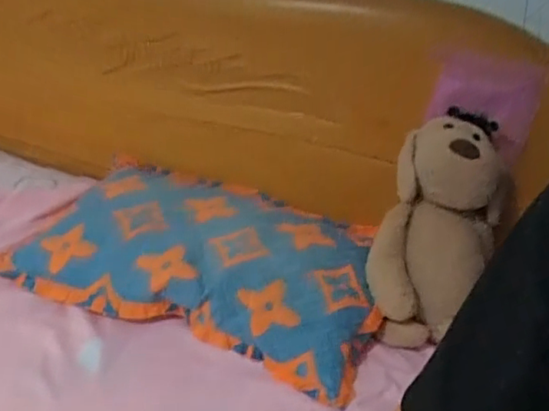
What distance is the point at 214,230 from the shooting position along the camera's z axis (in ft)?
3.68

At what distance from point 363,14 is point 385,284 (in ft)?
2.19

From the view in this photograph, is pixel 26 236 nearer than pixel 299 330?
No

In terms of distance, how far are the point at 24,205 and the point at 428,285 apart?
2.956 feet

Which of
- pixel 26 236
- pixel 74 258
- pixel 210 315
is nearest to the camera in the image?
pixel 210 315

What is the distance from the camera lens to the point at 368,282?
1.06 meters

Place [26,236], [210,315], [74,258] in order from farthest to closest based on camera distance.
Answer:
[26,236] → [74,258] → [210,315]

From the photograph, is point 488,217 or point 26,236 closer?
point 488,217

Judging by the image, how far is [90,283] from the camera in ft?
3.51

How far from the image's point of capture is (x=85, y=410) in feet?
2.95

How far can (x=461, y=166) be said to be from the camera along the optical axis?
3.288ft

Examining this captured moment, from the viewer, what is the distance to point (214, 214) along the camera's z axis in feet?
3.88

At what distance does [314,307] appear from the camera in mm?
1015

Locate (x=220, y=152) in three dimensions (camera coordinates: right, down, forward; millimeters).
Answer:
(-133, -131, 1423)

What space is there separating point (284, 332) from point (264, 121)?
1.752 feet

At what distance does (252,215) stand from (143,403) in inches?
16.36

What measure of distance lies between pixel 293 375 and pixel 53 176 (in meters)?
0.81

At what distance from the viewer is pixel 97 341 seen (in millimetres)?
1000

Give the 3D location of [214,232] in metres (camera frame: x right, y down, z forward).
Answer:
(-0.116, 0.053, 1.115)

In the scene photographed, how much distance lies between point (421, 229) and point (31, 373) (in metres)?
0.72

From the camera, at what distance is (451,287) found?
3.515 feet

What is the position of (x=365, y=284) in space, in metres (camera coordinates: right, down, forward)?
(0.171, 0.150, 1.062)
